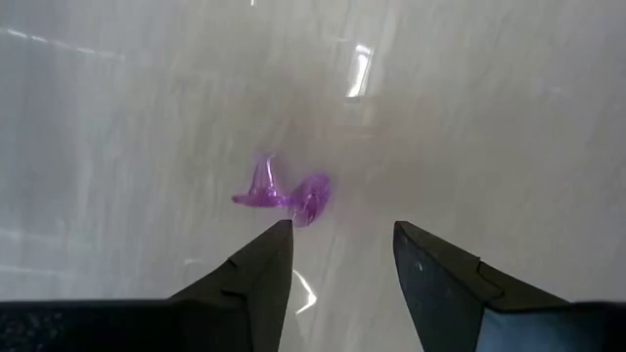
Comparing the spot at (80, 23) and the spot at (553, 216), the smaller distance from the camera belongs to the spot at (80, 23).
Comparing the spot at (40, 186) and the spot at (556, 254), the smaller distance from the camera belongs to the spot at (40, 186).
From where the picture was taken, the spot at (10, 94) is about 11.7 centimetres away.
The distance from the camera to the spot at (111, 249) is 13.3 centimetres.
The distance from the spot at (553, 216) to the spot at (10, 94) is 23.0 centimetres.
